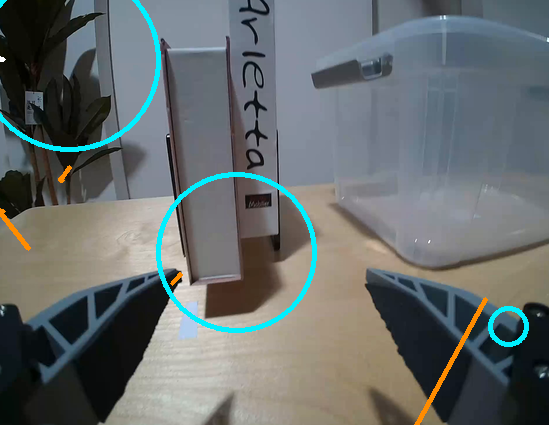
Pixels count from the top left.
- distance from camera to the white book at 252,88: 24.4 centimetres
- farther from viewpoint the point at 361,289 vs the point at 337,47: the point at 337,47
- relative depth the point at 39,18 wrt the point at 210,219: 58.6 centimetres
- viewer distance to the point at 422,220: 26.7 centimetres
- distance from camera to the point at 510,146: 24.1 centimetres
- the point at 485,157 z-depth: 24.1 centimetres
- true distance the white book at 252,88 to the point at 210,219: 12.5 centimetres
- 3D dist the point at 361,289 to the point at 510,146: 20.0 centimetres
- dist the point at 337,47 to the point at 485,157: 129.4 centimetres
